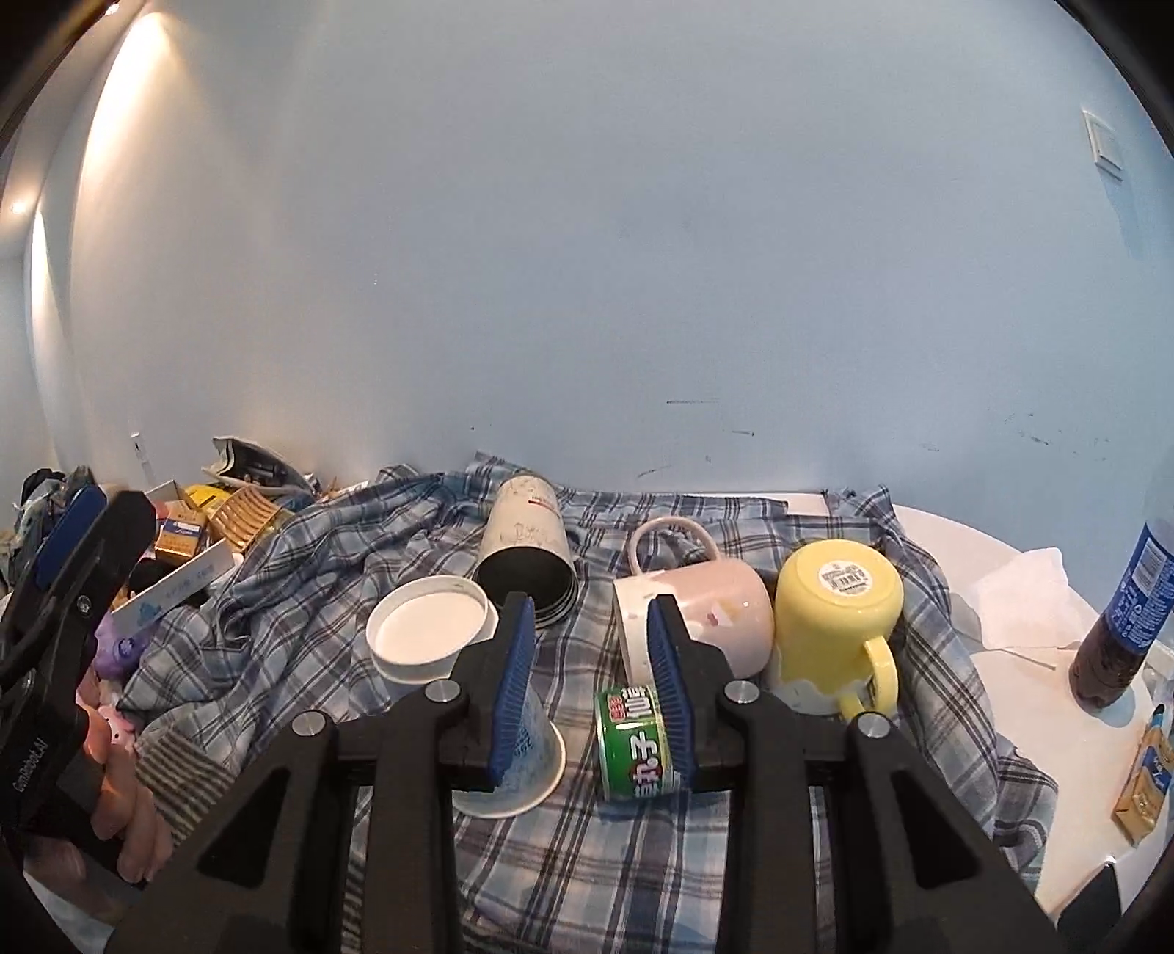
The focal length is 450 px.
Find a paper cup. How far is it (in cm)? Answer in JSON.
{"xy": [523, 555], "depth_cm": 36.3}
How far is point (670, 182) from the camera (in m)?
0.369
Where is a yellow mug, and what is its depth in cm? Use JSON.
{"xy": [837, 597], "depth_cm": 22.1}
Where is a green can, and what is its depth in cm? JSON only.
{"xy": [629, 723], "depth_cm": 20.2}
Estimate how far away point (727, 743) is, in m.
0.067
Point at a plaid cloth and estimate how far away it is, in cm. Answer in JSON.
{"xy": [585, 872], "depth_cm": 18.0}
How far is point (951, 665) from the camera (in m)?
0.196
